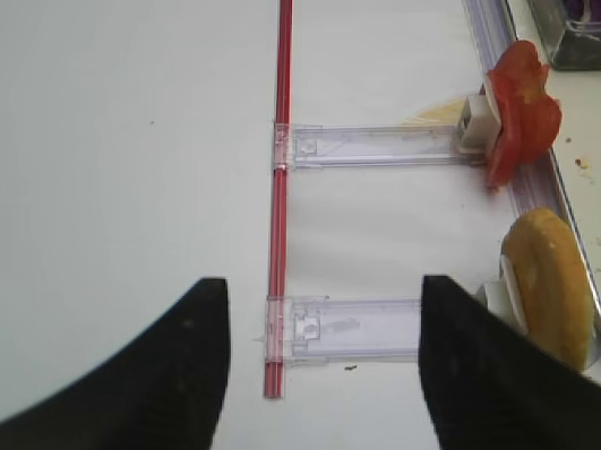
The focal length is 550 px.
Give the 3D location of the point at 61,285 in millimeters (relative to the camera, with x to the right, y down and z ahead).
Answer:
(-150, 37, 360)

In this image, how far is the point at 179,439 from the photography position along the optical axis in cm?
8.8

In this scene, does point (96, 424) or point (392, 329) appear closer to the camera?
point (96, 424)

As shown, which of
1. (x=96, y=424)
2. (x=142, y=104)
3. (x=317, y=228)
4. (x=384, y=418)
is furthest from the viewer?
(x=142, y=104)

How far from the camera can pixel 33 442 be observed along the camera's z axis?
0.063 meters

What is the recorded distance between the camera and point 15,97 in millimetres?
441

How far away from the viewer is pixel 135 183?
396 mm

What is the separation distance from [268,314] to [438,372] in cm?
24.3

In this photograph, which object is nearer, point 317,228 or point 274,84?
point 317,228

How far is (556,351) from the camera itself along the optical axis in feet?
0.827

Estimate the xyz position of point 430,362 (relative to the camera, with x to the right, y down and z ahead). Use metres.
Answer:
(0.026, 0.027, 0.111)

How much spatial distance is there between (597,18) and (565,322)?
0.286 meters

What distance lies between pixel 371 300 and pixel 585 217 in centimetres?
15.4

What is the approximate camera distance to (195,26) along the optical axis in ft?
1.554

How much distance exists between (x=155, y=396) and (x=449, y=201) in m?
0.325

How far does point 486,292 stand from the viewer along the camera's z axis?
0.299 metres

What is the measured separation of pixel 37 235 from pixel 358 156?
0.224m

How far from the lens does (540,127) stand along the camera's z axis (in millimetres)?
340

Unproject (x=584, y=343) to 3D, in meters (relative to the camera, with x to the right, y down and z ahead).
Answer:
(0.122, 0.051, 0.240)

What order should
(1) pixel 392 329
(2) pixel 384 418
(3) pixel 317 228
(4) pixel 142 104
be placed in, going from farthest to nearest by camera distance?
(4) pixel 142 104, (3) pixel 317 228, (1) pixel 392 329, (2) pixel 384 418

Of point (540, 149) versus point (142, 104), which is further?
point (142, 104)

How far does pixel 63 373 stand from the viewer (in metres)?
0.333

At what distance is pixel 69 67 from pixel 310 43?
0.198 meters
